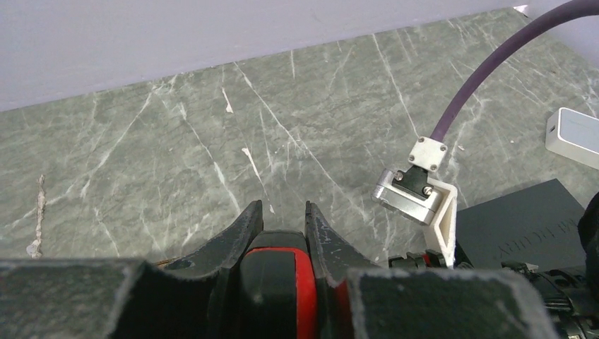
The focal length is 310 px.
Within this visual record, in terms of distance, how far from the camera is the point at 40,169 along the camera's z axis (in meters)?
0.34

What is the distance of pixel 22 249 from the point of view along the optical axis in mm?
289

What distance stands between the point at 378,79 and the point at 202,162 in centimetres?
28.2

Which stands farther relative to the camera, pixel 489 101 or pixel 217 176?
pixel 489 101

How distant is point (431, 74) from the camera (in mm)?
470

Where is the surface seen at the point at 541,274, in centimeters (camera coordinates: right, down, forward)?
(14.4, 6.1, 17.9)

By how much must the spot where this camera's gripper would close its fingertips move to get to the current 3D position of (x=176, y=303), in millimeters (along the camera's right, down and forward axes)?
(-10, 0, -110)

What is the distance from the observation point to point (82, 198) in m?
0.32

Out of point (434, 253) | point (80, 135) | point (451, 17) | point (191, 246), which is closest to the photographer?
point (434, 253)

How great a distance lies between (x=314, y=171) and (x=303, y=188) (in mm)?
27

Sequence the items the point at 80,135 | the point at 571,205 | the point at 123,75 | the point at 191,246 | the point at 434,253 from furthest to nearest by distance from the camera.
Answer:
the point at 123,75, the point at 80,135, the point at 571,205, the point at 191,246, the point at 434,253

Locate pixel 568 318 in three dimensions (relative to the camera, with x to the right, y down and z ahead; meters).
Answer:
(0.134, 0.073, 0.150)

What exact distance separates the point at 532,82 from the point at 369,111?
0.28 metres

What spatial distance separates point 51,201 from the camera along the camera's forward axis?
316mm

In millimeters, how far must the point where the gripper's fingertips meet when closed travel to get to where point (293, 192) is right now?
192

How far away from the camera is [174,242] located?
30.3cm

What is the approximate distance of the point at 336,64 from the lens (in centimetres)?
46.6

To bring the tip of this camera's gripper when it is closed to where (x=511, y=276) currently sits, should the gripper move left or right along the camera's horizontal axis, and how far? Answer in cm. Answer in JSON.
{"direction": "right", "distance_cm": 3.1}

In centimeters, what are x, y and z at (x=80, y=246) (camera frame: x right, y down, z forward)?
(-21.3, 7.3, 29.4)

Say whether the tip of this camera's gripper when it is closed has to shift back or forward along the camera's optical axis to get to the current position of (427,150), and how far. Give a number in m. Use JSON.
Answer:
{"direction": "forward", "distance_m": 0.035}

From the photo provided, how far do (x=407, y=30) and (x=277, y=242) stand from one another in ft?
1.80

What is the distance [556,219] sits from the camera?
31.6 centimetres

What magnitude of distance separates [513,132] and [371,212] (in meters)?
0.25

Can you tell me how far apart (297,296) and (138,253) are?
11.18 inches

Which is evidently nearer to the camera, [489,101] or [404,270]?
[404,270]

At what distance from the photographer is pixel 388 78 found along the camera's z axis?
0.46 m

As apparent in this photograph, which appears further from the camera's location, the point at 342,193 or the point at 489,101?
the point at 489,101
